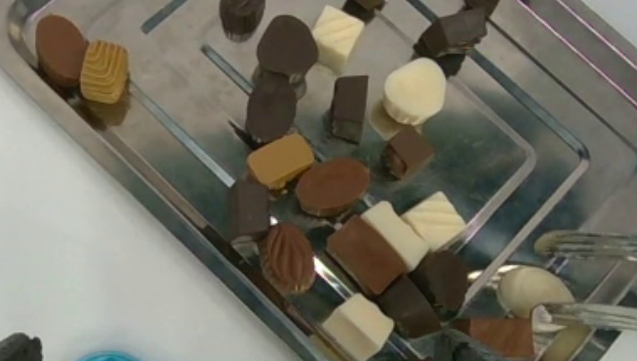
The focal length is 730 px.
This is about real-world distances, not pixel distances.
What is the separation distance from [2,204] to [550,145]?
0.288 m

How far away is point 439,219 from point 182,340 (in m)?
0.139

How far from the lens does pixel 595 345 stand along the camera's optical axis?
36.7 cm

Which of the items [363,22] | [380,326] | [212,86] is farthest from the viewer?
[363,22]

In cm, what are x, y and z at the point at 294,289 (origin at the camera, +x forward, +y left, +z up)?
(34.7, 1.2, -5.3)

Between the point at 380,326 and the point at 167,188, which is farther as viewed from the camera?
the point at 167,188

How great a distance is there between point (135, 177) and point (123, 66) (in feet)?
0.183

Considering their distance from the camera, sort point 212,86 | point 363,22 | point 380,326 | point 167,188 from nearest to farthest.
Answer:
point 380,326 → point 167,188 → point 212,86 → point 363,22

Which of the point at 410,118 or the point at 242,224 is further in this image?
the point at 410,118

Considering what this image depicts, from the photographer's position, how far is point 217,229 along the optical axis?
35.7 centimetres

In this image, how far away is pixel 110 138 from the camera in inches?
14.30

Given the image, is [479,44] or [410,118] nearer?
[410,118]

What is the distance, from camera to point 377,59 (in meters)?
0.408

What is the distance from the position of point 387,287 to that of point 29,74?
20.8 centimetres

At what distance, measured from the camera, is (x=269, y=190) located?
14.27 inches

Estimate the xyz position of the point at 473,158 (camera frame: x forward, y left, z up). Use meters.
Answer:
(0.398, -0.080, 0.010)

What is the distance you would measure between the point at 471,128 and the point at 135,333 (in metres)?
0.207

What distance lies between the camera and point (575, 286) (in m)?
0.382

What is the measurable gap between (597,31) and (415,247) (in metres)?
0.175

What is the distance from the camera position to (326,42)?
0.387 m

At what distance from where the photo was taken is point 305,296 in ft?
1.157

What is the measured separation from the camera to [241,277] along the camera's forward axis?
0.344m

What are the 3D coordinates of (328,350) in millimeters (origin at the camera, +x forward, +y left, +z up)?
(343, -4, -81)
